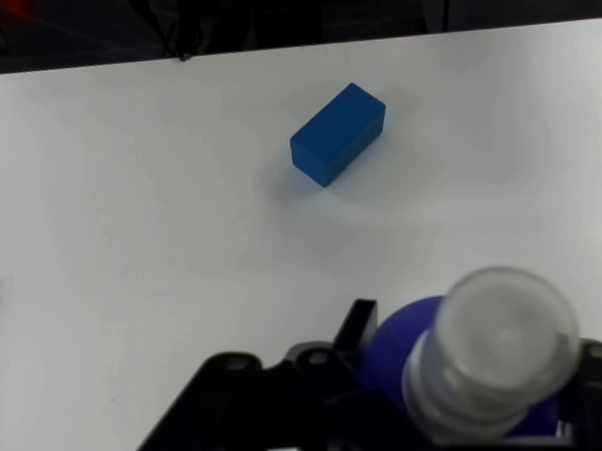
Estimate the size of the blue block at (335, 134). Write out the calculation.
True span ≈ 6.7 cm
Endpoints: (300, 170), (374, 97)
Apparent span = √((374 - 300)² + (170 - 97)²) = 104 px
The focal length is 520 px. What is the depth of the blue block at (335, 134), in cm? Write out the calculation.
Distance = focal length · true span / apparent span = 520 · 6.7 / 104 = 33.5 cm
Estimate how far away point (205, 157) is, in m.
0.354
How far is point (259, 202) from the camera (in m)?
0.339
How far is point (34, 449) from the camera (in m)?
0.280
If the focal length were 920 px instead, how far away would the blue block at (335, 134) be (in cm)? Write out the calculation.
Distance = focal length · true span / apparent span = 920 · 6.7 / 104 = 59.3 cm
